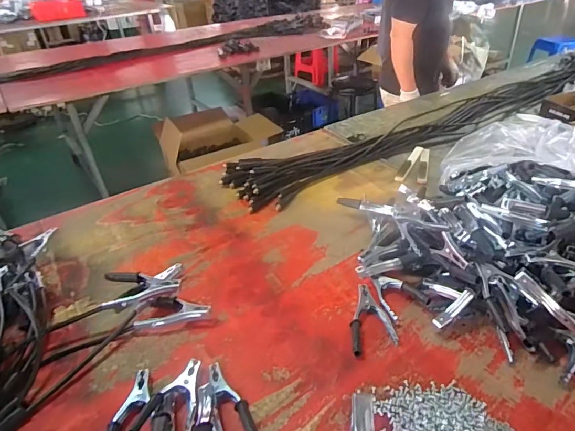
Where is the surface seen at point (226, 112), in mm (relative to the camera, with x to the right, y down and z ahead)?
(-394, -681, 2675)

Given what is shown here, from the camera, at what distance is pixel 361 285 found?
30.92 inches

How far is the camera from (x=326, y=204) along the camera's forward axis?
105.9 cm

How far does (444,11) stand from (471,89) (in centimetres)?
39.0

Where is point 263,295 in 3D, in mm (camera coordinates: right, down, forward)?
(-46, 159, 819)

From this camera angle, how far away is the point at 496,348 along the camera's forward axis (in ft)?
2.21

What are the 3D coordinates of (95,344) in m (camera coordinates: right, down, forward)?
(-0.335, 0.226, 0.754)

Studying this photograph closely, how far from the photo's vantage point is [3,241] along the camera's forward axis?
36.96 inches

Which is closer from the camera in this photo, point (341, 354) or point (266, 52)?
point (341, 354)

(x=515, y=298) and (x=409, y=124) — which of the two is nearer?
(x=515, y=298)

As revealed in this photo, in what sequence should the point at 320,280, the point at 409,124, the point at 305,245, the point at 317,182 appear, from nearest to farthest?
the point at 320,280
the point at 305,245
the point at 317,182
the point at 409,124

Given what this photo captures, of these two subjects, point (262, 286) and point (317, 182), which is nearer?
point (262, 286)

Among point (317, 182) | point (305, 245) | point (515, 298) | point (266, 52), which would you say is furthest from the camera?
point (266, 52)

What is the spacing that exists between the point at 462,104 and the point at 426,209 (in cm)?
100.4

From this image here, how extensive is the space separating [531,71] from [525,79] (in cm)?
18.1

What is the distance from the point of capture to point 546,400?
1.951 ft

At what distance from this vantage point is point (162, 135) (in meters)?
2.33

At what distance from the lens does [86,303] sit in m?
0.84

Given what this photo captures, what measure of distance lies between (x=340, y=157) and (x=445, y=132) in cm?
43.3

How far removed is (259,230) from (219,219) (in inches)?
4.65

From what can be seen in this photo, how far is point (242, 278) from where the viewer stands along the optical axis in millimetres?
866

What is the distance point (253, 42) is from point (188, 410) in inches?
94.79

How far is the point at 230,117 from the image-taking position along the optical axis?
105.16 inches
